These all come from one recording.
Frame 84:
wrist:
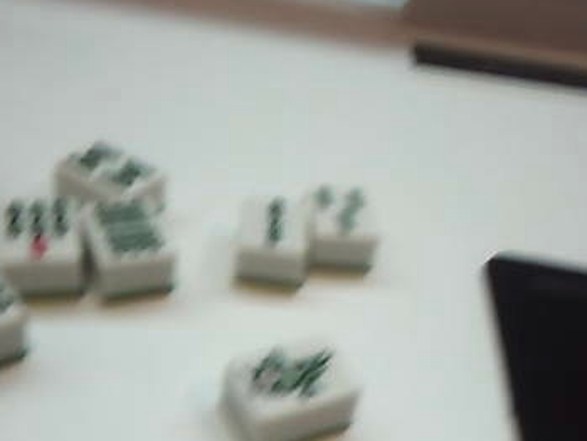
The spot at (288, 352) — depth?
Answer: Around 288 mm.
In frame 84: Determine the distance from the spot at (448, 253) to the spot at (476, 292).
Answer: Around 33 mm.
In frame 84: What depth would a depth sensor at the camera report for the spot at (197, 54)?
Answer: Around 567 mm.
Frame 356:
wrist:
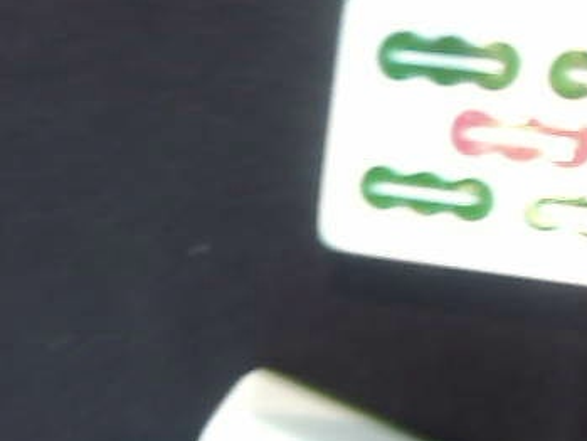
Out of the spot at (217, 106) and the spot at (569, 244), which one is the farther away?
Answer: The spot at (217, 106).
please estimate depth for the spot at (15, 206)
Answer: Around 131 mm.
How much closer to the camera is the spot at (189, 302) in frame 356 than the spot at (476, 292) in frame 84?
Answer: 251 mm.
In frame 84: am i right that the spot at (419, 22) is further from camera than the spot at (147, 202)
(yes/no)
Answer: Yes.
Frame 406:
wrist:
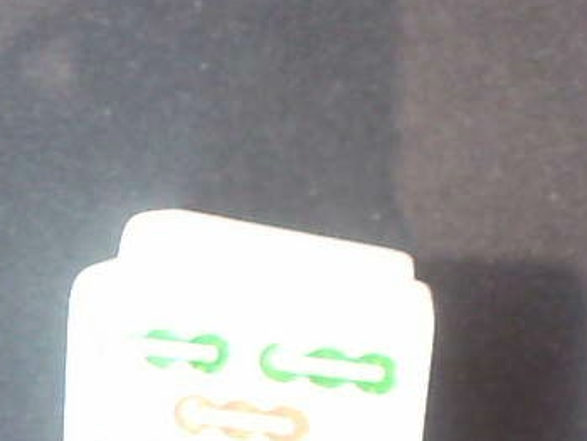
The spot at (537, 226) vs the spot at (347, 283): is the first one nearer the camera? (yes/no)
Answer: No.
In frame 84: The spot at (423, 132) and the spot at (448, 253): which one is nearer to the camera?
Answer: The spot at (448, 253).
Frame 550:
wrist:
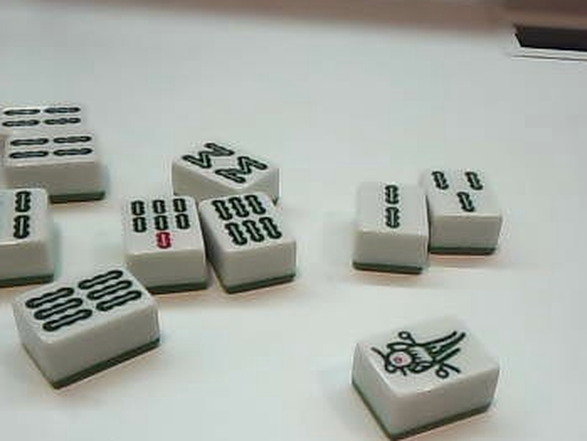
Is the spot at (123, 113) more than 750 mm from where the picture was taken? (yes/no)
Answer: No.
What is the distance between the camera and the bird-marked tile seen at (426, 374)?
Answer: Around 258 mm.
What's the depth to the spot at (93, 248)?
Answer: Around 352 mm.
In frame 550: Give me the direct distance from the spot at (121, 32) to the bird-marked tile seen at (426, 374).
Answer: Around 411 mm.
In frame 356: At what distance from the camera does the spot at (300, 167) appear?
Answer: Around 119 mm.
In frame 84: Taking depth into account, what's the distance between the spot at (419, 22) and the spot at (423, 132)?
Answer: Around 199 mm.
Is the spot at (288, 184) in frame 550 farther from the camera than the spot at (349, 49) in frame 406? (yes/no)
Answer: Yes.
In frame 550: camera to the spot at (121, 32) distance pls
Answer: Around 581 mm.
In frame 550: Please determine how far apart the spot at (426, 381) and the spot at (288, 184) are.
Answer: Around 174 mm.
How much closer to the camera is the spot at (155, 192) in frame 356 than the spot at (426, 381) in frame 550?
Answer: 131 mm.
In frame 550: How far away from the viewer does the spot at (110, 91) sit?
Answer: Around 494 mm.
